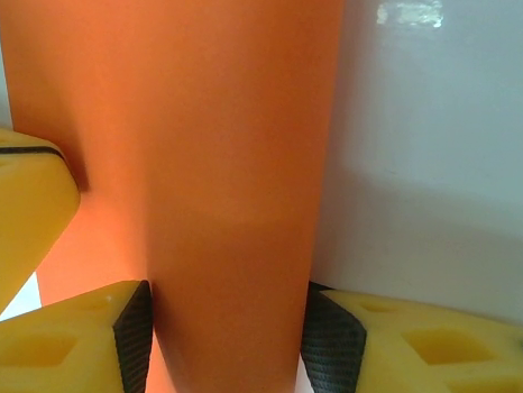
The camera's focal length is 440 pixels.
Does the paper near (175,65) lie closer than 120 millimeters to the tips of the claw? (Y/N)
Y

